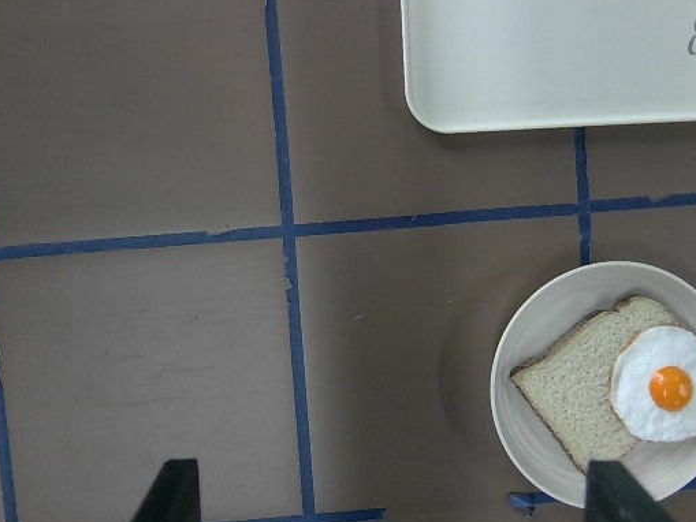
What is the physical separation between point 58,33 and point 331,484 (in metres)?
0.421

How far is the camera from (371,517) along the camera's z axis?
52.9 centimetres

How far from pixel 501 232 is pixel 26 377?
40.0 cm

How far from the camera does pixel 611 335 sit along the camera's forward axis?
50.8 cm

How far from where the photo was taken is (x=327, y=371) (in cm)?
51.8

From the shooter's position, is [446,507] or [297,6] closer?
[297,6]

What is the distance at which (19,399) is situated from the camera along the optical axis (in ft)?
1.663

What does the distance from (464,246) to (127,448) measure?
1.044 ft

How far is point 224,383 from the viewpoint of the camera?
0.515 metres

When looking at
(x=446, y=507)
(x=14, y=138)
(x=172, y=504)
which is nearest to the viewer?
(x=172, y=504)

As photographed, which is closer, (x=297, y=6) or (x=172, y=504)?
(x=172, y=504)

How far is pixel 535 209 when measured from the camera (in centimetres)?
51.7

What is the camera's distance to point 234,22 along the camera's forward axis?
19.47 inches

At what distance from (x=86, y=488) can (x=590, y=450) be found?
1.333ft

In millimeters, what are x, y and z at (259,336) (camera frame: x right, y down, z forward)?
(-72, 61, 513)

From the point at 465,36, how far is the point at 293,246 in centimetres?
21.7

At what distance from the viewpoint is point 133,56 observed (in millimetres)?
492

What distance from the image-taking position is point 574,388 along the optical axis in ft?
1.665

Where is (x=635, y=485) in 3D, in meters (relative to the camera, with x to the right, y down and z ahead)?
(0.059, 0.046, 0.132)

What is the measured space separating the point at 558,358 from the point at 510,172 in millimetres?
153

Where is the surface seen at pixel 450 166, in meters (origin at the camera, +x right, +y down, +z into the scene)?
(0.083, -0.077, 0.511)

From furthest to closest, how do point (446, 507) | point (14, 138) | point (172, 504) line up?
point (446, 507), point (14, 138), point (172, 504)
